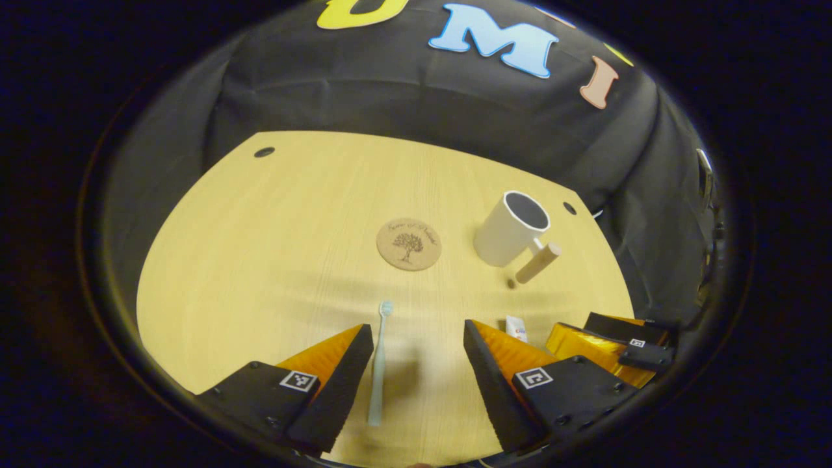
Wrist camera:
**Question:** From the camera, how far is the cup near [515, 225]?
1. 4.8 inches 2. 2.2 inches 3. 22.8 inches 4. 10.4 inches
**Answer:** 4. 10.4 inches

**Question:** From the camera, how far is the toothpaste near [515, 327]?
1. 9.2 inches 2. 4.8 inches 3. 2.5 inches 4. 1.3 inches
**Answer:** 1. 9.2 inches

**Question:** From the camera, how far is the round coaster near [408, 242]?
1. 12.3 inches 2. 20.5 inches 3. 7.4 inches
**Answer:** 1. 12.3 inches

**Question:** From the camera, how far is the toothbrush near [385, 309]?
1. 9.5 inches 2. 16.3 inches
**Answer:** 1. 9.5 inches

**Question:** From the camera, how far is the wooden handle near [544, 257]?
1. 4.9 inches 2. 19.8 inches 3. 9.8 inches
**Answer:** 3. 9.8 inches

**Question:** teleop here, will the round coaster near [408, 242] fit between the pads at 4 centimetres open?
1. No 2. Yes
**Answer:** 1. No

